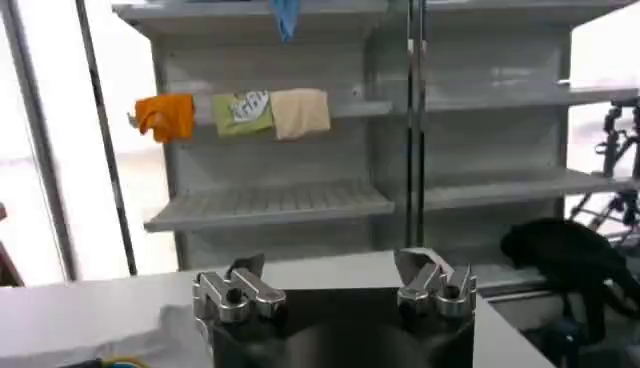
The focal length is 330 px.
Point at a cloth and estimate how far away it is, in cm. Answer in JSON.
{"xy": [298, 105], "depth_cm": 112.7}
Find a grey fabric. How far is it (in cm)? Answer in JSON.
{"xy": [170, 348], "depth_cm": 43.8}
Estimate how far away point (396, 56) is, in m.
1.130
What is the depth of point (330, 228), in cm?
159.0
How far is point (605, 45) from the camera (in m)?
1.625
